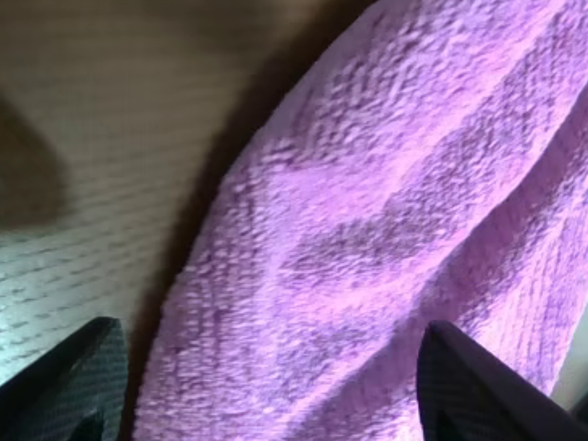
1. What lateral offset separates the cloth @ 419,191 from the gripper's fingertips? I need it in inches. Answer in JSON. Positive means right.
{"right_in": 1.9}
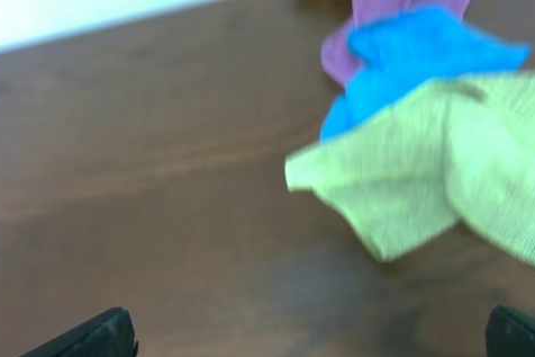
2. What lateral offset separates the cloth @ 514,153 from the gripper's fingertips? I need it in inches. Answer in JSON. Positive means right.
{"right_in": 6.7}
